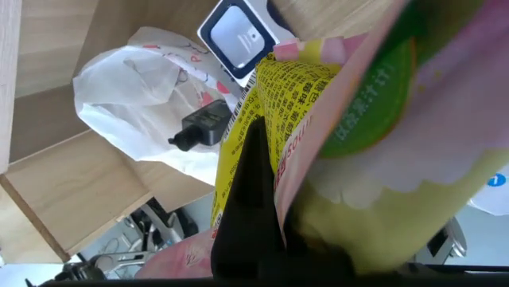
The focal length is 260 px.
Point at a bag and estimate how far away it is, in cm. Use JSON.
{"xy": [154, 79], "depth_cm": 51.4}
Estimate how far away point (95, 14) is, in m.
0.561
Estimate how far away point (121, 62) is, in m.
0.474
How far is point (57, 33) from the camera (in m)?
0.543
